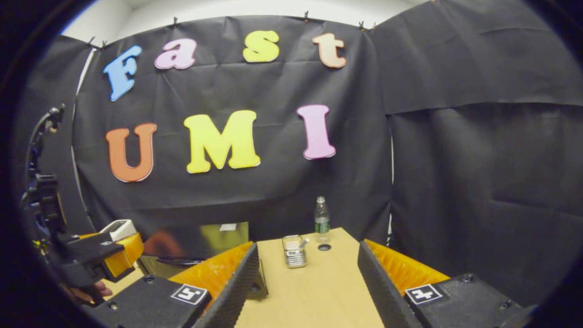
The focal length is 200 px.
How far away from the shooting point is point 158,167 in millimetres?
840

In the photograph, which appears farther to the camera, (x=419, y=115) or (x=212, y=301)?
(x=419, y=115)

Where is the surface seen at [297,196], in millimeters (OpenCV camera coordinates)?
(30, 187, 1002)

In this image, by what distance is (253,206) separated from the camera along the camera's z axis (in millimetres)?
951

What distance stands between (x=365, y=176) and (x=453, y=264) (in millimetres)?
761

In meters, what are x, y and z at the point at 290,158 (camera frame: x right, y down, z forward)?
(-0.003, -0.029, 0.987)

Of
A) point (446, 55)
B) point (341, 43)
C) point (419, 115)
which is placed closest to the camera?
point (446, 55)

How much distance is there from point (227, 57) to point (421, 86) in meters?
1.03

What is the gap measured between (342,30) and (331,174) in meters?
1.09

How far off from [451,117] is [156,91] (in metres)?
1.45

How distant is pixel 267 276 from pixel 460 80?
1173 mm

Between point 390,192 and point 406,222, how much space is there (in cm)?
23.0

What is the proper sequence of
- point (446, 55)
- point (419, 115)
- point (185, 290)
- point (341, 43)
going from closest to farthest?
point (185, 290) < point (446, 55) < point (419, 115) < point (341, 43)

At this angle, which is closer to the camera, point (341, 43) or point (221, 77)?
point (221, 77)

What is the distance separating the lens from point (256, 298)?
1.456ft

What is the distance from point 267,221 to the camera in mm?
969

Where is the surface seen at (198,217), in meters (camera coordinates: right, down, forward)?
(-0.469, 0.300, 0.893)

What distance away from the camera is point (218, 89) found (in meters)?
0.91

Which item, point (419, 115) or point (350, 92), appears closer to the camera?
point (419, 115)

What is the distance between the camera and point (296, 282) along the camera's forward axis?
0.52 metres

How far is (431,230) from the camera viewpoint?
783mm

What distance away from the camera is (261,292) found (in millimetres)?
429

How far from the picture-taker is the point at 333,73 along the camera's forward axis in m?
1.03
